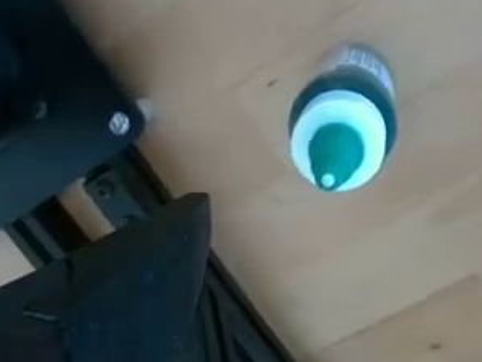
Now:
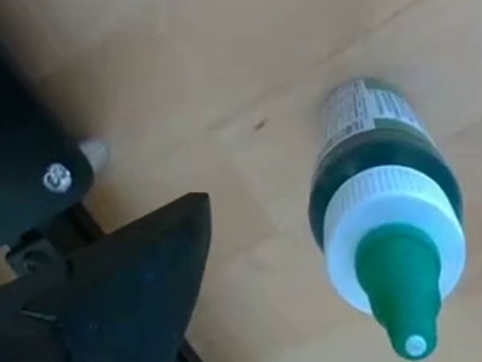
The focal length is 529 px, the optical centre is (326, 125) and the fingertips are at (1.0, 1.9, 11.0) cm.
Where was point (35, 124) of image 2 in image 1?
[104, 83]
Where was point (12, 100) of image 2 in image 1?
[87, 64]
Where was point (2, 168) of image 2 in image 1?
[80, 116]
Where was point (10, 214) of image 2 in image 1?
[84, 153]
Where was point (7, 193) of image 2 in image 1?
[83, 136]
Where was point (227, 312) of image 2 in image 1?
[251, 238]
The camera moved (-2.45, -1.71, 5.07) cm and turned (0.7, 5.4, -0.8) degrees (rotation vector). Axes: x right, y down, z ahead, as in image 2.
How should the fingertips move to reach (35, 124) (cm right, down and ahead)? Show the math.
In image 1: (104, 83)
Lens distortion: small
With the camera's turn undone = (104, 83) rotated by (-0.7, -5.4, 0.8) degrees = (44, 84)
Disparity in y = 84 - 124 = -40 px
Pixels from centre = 84 - 125 = -41 px
Depth = (focal length * move down - pixels from centre * move ahead) / disparity = (529 * (-1.71) - (-41) * 5.07) / (-40) = (-904.59 - (-207.87)) / (-40) = -696.72 / (-40) = 17.4 cm
Right of the camera = (x - centre x) * depth / focal length = (35 - 326) * 17.4 / 529 = -9.6 cm
Down from the camera = (y - centre y) * depth / focal length = (124 - 125) * 17.4 / 529 = 0.0 cm
From the fingertips = (right, down, depth) - fingertips = (-9.6, 0.0, 17.4) - (1.0, 1.9, 11.0) = (-10.6, -1.9, 6.4) cm
Between the fingers? no
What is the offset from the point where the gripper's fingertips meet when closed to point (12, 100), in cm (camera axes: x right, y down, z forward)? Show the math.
In image 1: (87, 64)
Lens distortion: small
With the camera's turn undone = (87, 64) rotated by (-0.7, -5.4, 0.8) degrees = (25, 64)
Disparity in y = 64 - 100 = -36 px
Pixels from centre = 64 - 125 = -61 px
Depth = (focal length * move down - pixels from centre * move ahead) / disparity = (529 * (-1.71) - (-61) * 5.07) / (-36) = (-904.59 - (-309.27)) / (-36) = -595.32 / (-36) = 16.5 cm
Right of the camera = (x - centre x) * depth / focal length = (12 - 326) * 16.5 / 529 = -9.8 cm
Down from the camera = (y - centre y) * depth / focal length = (100 - 125) * 16.5 / 529 = -0.8 cm
From the fingertips = (right, down, depth) - fingertips = (-9.8, -0.8, 16.5) - (1.0, 1.9, 11.0) = (-10.8, -2.7, 5.5) cm
Between the fingers? no
